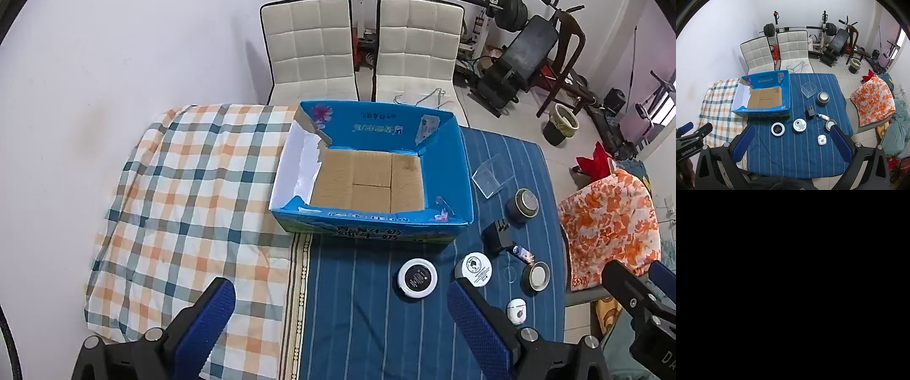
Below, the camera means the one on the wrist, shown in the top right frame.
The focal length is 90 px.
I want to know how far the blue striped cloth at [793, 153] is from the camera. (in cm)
Estimated at 39.6 centimeters.
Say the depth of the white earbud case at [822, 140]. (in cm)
40.0 centimeters from the camera.
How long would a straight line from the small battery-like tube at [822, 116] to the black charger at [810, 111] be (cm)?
It comes to 8.5 centimeters.
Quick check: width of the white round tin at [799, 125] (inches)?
It measures about 2.6 inches.
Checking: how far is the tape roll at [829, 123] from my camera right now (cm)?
Its depth is about 43.2 centimeters.
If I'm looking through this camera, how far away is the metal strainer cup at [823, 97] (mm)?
478 millimeters from the camera.
